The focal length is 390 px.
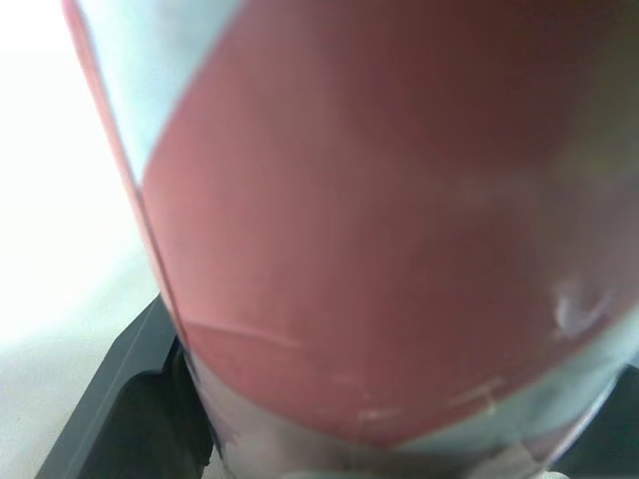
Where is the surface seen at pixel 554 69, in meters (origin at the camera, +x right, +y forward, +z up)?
(0.040, 0.067, 0.029)

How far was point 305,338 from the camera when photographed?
5.6 centimetres

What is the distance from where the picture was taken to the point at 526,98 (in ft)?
0.21

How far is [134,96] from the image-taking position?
0.07 meters

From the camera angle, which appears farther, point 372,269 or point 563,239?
point 563,239

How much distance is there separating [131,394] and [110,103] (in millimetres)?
57

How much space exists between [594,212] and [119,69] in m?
0.10

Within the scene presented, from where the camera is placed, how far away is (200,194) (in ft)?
0.19

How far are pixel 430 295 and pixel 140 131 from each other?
0.06 m

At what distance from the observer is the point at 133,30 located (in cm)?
6.6

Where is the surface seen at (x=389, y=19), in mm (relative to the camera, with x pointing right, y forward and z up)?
(9, 52, 29)

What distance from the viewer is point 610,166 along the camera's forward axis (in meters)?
0.08

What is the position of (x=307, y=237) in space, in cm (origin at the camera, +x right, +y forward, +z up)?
(-0.2, 5.5, 0.0)

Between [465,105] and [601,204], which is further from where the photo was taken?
[601,204]

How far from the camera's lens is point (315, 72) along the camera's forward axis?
0.05 m

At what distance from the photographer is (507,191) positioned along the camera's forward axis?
0.06 m

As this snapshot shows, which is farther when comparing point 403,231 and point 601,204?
point 601,204

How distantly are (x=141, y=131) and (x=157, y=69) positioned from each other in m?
0.01

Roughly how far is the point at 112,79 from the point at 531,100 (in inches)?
3.05

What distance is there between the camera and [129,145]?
0.252ft
